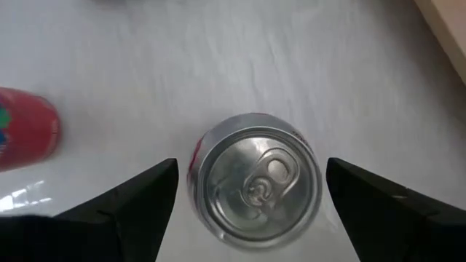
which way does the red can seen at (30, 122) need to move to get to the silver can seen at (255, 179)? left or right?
right
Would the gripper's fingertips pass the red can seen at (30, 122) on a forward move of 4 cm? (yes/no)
no
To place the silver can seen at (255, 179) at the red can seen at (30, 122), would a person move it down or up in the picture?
up
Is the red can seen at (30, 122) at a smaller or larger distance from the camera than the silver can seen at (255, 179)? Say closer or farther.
farther
